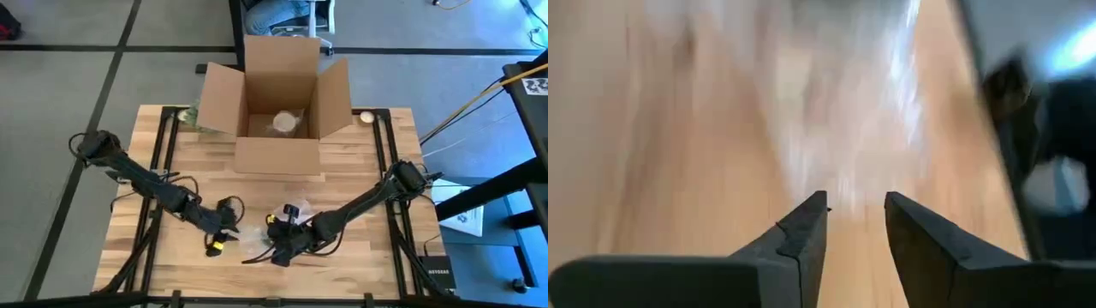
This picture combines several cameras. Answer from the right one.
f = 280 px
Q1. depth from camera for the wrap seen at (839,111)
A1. approx. 23.9 cm

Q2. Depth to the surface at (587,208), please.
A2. approx. 17.4 cm

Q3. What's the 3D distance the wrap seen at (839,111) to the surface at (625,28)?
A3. approx. 18.4 cm

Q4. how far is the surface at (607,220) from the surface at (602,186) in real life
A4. approx. 2.3 cm

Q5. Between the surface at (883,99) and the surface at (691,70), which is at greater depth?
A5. the surface at (883,99)

